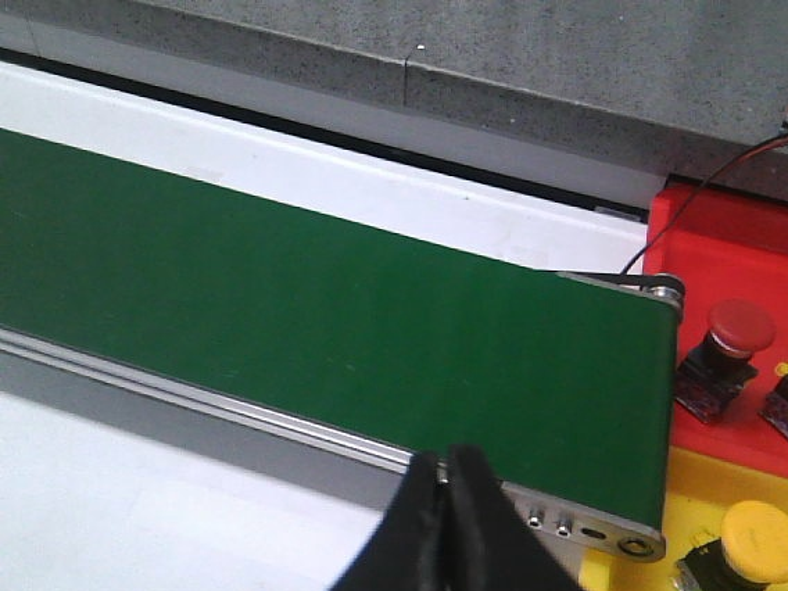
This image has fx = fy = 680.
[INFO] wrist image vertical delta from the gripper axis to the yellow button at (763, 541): Down: 5.0 inches.
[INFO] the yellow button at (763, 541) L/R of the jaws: Right.
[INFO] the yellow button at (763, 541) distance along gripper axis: 6.0 inches.
